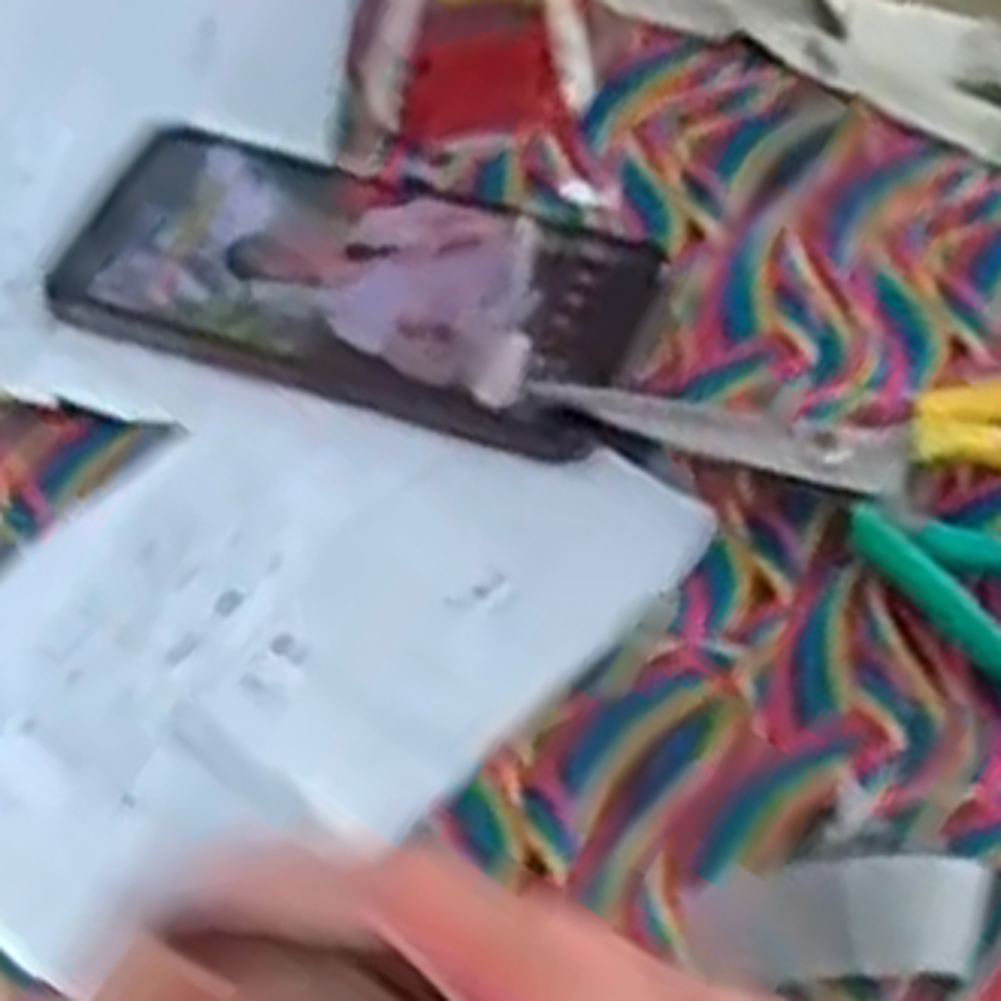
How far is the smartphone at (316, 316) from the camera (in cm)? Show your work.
Opposite edges: (92, 212), (628, 368)
True size across the view ~ 15.3 cm
Size in the image = sqrt((628 - 92)**2 + (368 - 212)**2) = 558 px
Focal length ~ 2220 px
Depth = focal length * true size / size in the image = 2220 * 15.3 / 558 = 60.9 cm
